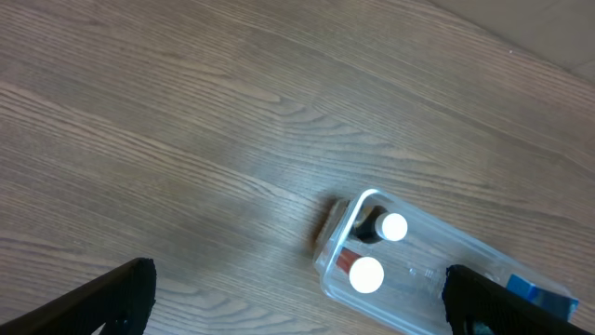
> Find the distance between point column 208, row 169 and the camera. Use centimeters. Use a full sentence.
From the viewpoint of this photo, point column 208, row 169 is 40.7 cm away.
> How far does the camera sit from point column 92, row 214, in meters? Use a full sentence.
Point column 92, row 214 is at a depth of 0.376 m.
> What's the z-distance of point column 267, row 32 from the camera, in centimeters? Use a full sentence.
From the viewpoint of this photo, point column 267, row 32 is 44.1 cm away.
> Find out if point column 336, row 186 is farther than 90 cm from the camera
nope
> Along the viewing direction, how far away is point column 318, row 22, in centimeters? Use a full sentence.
The camera is separated from point column 318, row 22 by 45.8 cm.
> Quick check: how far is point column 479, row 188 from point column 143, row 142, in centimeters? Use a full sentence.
Point column 143, row 142 lies at a distance from point column 479, row 188 of about 50.7 cm.
